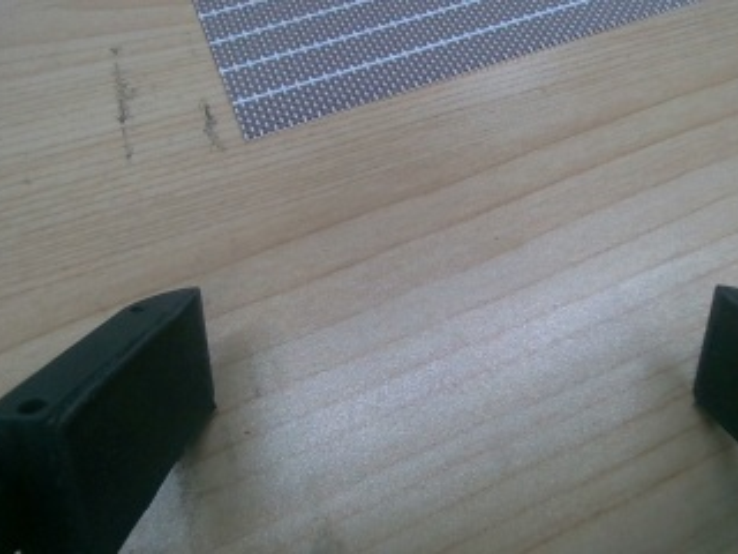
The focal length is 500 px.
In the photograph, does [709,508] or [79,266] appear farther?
[79,266]

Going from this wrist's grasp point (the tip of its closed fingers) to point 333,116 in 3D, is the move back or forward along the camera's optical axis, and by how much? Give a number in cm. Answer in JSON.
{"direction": "forward", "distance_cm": 1.9}

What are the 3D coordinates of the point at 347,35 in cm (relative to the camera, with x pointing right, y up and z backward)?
(-0.6, 6.9, -14.4)

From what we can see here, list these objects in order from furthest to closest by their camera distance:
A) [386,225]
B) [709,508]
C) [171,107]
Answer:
[171,107] > [386,225] > [709,508]

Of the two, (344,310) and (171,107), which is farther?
(171,107)

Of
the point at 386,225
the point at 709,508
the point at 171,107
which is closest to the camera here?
the point at 709,508

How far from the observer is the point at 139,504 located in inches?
2.78

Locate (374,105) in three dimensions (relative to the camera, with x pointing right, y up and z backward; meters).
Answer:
(0.002, 0.045, -0.132)

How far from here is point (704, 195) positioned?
4.48 inches

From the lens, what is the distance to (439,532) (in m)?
0.088

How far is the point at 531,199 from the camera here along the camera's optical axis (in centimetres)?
11.7

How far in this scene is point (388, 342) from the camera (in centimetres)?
10.4

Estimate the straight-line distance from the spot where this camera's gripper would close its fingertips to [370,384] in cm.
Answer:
2.5

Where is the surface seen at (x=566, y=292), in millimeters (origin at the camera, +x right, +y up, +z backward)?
(43, -3, -106)

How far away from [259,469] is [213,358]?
0.081ft

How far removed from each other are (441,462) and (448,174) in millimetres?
66

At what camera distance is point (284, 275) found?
113 mm

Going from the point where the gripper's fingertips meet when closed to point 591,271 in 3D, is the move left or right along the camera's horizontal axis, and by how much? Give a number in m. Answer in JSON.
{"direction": "right", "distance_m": 0.033}

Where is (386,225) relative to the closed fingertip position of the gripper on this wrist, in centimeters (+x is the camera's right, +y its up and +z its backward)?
(-1.3, 2.0, -0.4)

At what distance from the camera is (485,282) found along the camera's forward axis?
0.108 metres

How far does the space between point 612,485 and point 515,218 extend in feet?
0.194

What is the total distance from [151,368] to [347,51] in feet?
0.347

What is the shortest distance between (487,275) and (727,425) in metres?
0.053

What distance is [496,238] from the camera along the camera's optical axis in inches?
4.44

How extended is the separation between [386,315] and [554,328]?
36mm

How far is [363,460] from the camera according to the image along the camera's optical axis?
95 mm
